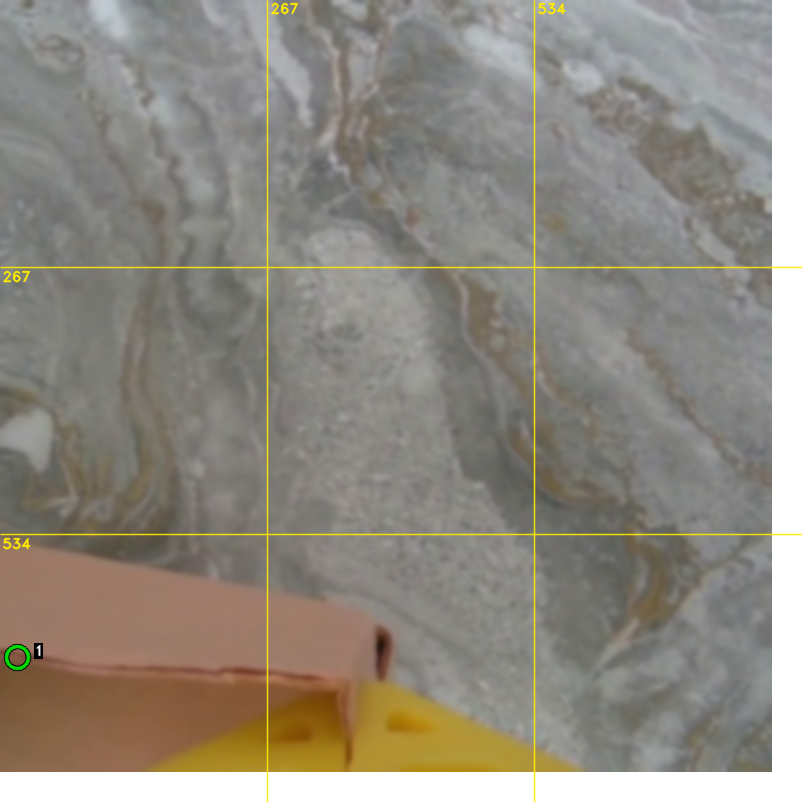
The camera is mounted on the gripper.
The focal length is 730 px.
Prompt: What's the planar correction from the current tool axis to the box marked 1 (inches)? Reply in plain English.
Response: Move 1.5 inches left and 0.6 inches up.

